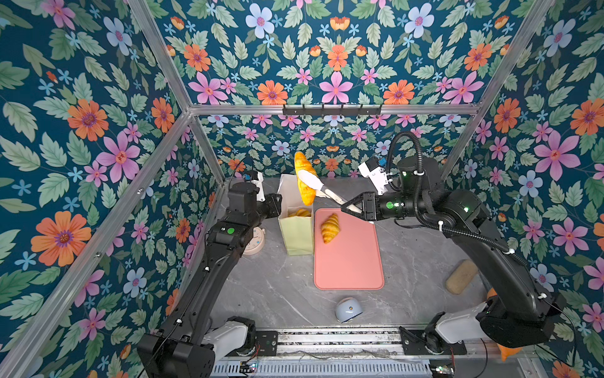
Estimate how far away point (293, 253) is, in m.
0.936
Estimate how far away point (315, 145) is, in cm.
111.3
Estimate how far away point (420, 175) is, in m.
0.415
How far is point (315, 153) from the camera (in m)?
1.155
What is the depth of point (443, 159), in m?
1.173
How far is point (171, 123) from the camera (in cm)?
88.0
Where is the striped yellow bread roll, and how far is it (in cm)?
(301, 212), 94.9 cm
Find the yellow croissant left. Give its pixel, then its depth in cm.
(330, 227), 98.5 cm
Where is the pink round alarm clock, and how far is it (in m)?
(254, 246), 0.951 m
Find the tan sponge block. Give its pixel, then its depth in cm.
(455, 283), 86.4 cm
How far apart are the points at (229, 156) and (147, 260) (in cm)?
58.3
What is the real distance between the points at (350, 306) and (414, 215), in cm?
43.6
